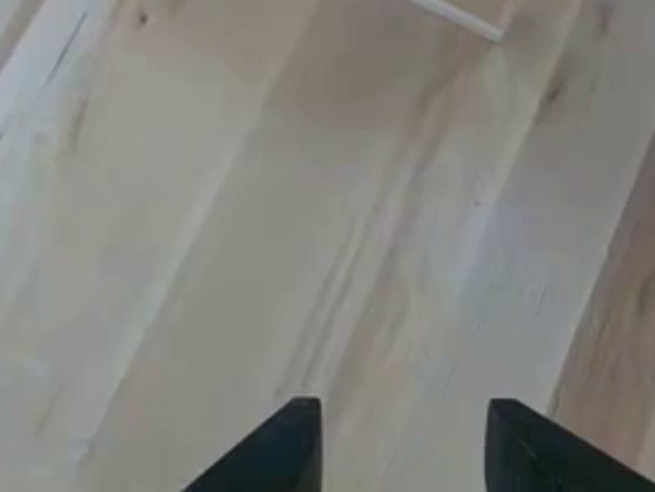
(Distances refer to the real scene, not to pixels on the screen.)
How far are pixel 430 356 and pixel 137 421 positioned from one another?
0.332ft

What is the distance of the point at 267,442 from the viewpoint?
8.6cm

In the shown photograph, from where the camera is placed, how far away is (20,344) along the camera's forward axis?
25.9 centimetres

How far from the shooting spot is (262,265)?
10.68 inches

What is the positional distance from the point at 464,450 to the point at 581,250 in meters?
0.084

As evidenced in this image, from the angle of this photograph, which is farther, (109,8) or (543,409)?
(109,8)

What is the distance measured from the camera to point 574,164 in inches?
11.37

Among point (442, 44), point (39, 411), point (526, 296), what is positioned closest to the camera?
point (39, 411)

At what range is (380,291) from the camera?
27.2cm

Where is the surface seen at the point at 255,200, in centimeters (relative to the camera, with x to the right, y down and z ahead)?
(-2.5, -1.6, 27.7)

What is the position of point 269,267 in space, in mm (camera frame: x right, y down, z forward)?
(-20, 8, 271)

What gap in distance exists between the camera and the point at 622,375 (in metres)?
0.270

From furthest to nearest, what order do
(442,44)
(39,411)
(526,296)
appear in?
(442,44) > (526,296) > (39,411)

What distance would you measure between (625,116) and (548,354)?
0.097 m

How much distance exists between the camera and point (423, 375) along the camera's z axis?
26.5cm

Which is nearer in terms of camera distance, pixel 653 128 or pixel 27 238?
pixel 27 238

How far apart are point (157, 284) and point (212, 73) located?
80 millimetres

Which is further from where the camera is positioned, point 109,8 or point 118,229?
point 109,8

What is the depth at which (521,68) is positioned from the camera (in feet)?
0.975

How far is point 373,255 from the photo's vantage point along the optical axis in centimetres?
27.5

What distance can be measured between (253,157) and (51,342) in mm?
94

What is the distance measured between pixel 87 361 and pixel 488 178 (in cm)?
15.5

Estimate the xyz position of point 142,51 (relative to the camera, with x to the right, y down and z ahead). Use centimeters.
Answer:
(-6.7, -7.0, 28.8)
